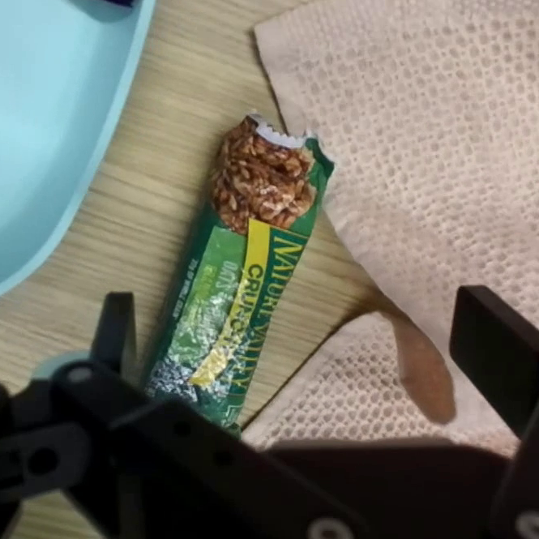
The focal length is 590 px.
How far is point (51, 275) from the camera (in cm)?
22.9
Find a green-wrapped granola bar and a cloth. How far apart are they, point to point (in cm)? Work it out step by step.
Green-wrapped granola bar: at (272, 169), depth ≈ 20.8 cm
Cloth: at (489, 87), depth ≈ 22.3 cm
Offset in the image plane ≈ 9.0 cm
Depth offset = 22.3 - 20.8 = 1.5 cm
Total distance = √(offset in the image plane² + depth offset²) = √(9.0² + 1.5²) = 9.1 cm
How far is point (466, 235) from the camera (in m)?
0.23
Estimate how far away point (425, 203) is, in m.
0.23
